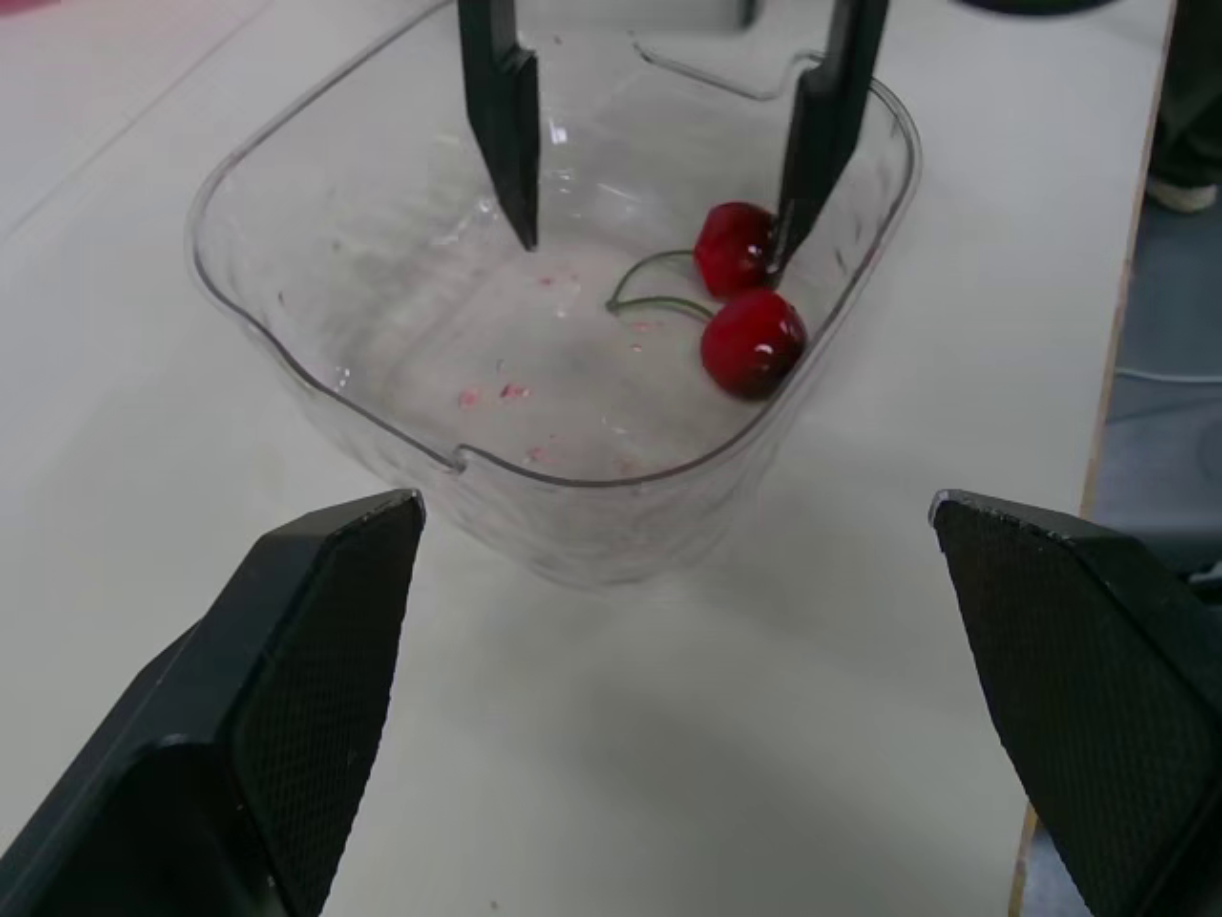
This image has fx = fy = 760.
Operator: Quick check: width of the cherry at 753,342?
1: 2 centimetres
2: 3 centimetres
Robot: 2
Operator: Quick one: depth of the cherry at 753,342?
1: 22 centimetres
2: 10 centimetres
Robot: 1
